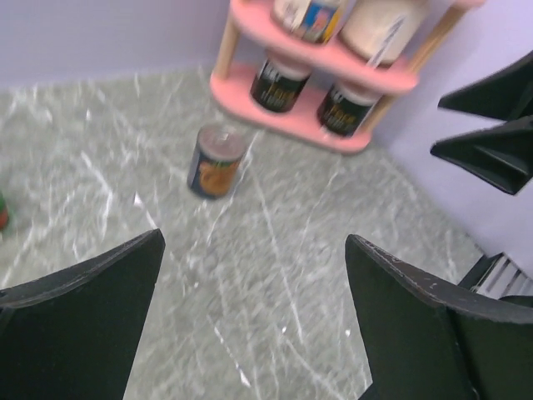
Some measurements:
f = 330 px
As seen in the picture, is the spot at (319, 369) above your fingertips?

No.

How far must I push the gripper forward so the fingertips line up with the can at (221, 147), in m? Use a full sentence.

The approach depth from the fingertips to the can at (221, 147) is about 0.286 meters.

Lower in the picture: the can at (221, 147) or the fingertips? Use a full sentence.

The fingertips are lower in the picture.

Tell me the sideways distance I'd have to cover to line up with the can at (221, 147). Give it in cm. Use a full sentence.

With respect to the gripper tips, the lateral displacement of the can at (221, 147) is 6.3 centimeters left.

